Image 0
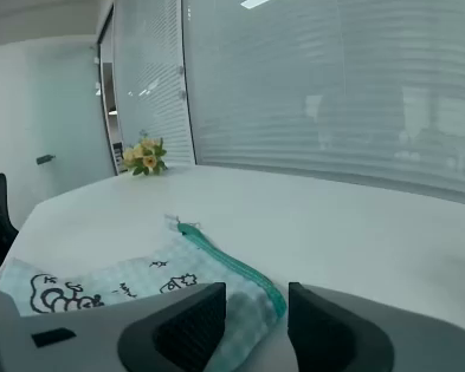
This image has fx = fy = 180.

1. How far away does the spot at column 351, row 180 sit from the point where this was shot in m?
I'd estimate 0.351 meters.
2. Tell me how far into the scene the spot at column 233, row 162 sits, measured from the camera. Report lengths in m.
It's roughly 0.595 meters from the lens.
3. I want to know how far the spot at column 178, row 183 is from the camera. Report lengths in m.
The spot at column 178, row 183 sits about 0.484 meters away.
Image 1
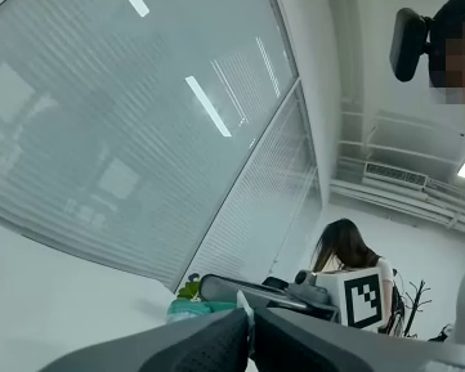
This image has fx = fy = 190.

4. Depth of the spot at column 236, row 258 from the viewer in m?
Roughly 1.181 meters.
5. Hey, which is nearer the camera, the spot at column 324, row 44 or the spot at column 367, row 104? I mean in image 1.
Looks like the spot at column 324, row 44.
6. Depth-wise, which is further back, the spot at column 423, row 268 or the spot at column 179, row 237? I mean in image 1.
The spot at column 423, row 268 is farther.
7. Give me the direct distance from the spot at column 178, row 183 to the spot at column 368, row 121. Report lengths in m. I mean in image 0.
0.478 meters
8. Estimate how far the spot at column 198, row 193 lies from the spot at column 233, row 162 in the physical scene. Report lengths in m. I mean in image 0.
Somewhere around 0.238 meters.
